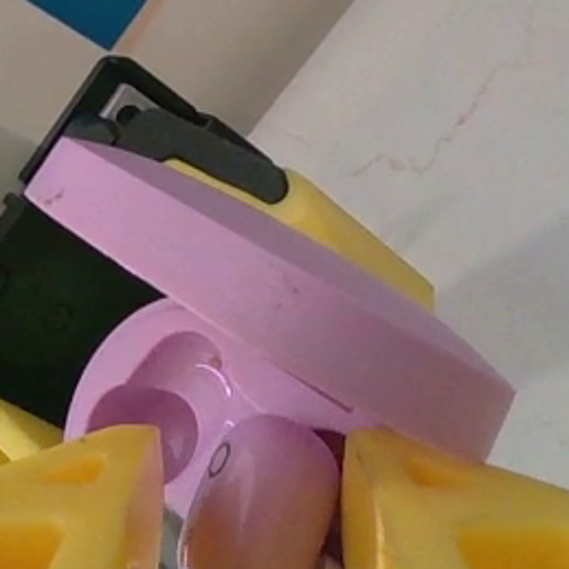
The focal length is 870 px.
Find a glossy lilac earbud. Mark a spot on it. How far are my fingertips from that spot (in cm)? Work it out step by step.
Where the fingertips would meet: pixel (256, 466), depth ≈ 9.4 cm
Glossy lilac earbud: pixel (271, 493), depth ≈ 8.8 cm
Forward = object depth - fingertip depth = 8.8 - 9.4 = -0.6 cm
Right of the fingertips ≈ 0.1 cm
Down from the fingertips ≈ 0.1 cm
Straight-line distance = √(forward² + right² + down²) = √((-0.6)² + 0.1² + 0.1²) = 0.6 cm
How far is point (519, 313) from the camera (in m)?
0.468
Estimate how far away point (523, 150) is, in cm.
51.9
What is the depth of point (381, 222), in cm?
58.2
